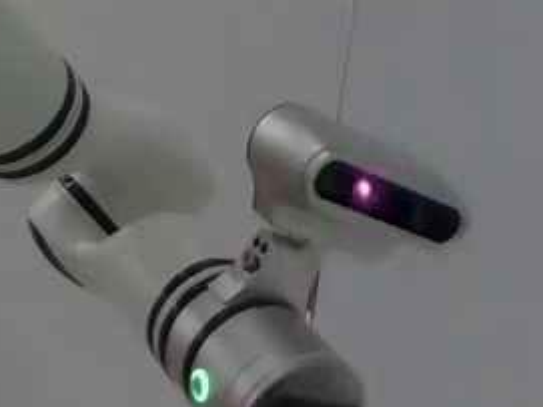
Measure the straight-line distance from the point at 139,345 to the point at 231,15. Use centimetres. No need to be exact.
21 centimetres.
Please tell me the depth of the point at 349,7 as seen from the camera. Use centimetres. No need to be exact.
75 centimetres.
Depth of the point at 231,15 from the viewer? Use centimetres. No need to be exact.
75 centimetres.
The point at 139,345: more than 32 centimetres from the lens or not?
Yes.
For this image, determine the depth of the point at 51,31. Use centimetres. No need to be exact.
75 centimetres.
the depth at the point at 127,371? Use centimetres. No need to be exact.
76 centimetres.
